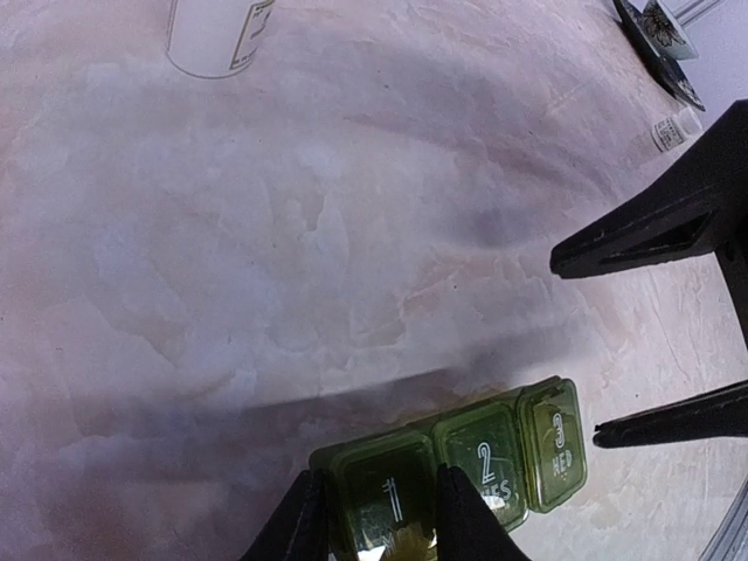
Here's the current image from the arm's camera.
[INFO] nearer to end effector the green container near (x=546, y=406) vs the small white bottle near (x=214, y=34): The green container
